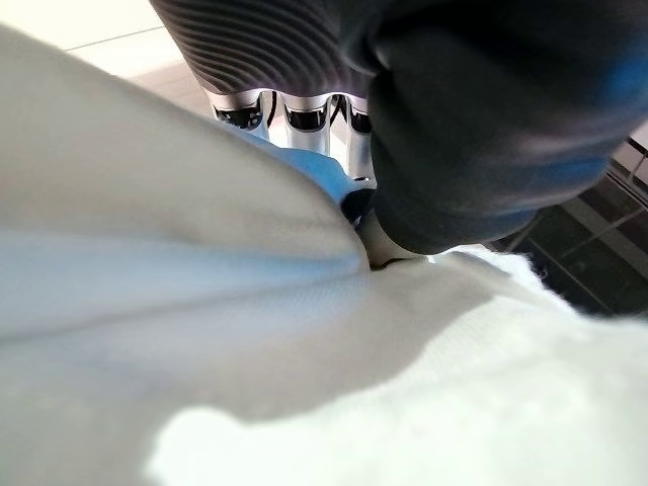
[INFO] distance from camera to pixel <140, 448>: 4.2 inches
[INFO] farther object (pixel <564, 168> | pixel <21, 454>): pixel <21, 454>
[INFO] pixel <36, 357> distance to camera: 3.8 inches
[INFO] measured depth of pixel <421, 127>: 2.7 inches
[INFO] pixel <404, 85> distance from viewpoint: 2.5 inches
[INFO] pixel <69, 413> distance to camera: 4.1 inches
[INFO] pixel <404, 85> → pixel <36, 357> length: 5.0 inches
